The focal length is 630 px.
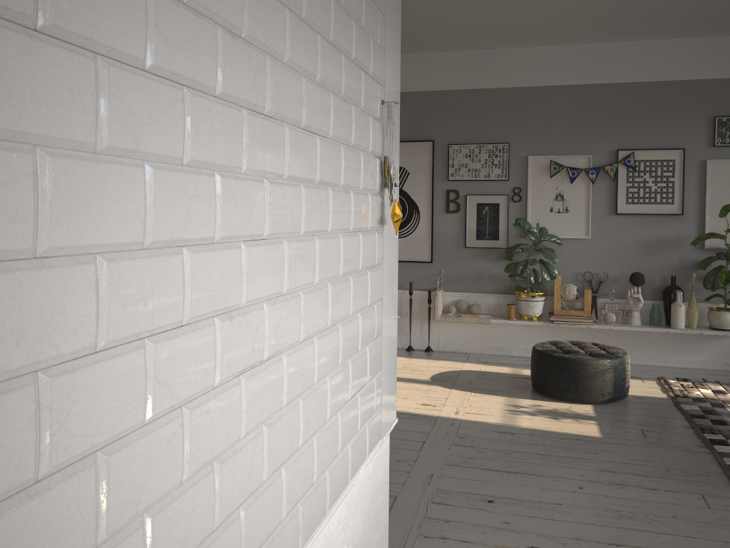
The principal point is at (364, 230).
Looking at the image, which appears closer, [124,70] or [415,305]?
[124,70]

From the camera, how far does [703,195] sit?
5.73 meters

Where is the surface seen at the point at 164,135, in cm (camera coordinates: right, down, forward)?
(-28, -13, 88)

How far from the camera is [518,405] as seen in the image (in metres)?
4.55

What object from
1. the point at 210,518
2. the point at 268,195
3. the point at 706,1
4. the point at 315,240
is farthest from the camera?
the point at 706,1

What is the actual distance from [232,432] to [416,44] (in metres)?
5.44

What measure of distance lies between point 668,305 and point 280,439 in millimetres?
5252

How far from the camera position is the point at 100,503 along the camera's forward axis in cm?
77

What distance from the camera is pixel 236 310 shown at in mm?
1118

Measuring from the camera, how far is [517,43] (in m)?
5.96

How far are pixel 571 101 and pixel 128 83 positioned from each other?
19.0 ft

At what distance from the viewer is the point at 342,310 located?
1699mm

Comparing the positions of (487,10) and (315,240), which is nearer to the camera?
(315,240)

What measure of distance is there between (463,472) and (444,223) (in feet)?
10.8

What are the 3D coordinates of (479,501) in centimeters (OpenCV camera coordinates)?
(55, 129, 301)

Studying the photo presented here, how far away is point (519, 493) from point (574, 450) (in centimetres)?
74

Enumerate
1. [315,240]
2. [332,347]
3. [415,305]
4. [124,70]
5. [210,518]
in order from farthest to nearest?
[415,305] → [332,347] → [315,240] → [210,518] → [124,70]

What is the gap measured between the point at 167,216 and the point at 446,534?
7.64ft

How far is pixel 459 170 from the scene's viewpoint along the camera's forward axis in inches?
248

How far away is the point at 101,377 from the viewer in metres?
0.76

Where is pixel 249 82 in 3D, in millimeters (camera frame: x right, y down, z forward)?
(-208, -266, 1133)

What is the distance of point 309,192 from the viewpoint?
1.44 metres

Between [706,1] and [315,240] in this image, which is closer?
[315,240]
